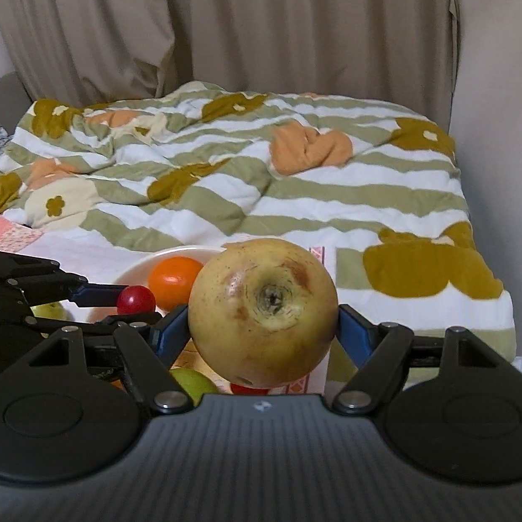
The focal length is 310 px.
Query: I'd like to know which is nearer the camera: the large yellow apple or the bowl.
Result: The large yellow apple
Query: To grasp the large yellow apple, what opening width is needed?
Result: 58 mm
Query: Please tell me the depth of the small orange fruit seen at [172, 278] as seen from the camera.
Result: 272 mm
